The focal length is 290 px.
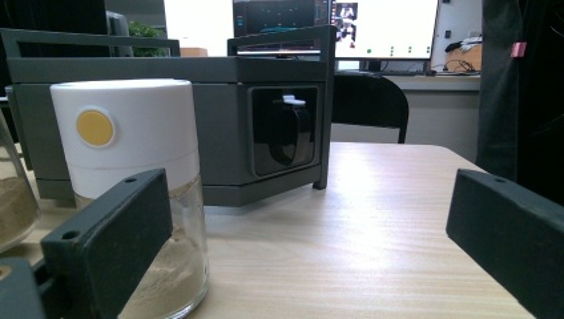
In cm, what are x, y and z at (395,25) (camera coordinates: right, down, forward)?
(67.0, -78.5, 167.3)

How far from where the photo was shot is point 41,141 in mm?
278

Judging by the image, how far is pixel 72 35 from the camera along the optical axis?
0.366 meters

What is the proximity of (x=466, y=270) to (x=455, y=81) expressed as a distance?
1.541m

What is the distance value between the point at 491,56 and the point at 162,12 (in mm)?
4359

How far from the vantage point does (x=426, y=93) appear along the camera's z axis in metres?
1.527

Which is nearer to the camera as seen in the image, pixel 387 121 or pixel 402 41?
pixel 387 121

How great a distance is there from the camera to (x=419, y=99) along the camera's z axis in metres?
1.542

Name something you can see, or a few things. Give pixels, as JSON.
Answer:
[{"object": "grey tray stand", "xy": [200, 100]}]

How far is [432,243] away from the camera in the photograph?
23.7cm

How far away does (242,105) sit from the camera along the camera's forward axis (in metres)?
0.243

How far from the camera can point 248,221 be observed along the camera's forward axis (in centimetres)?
27.2

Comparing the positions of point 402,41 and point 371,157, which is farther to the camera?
point 402,41

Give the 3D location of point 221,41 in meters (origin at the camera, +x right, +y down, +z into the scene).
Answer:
(-0.820, -1.647, 3.995)

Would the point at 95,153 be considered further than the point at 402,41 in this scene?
No

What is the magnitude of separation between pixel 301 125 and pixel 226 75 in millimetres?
80

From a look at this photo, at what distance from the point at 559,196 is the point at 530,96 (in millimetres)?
433

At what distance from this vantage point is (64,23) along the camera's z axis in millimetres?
1319
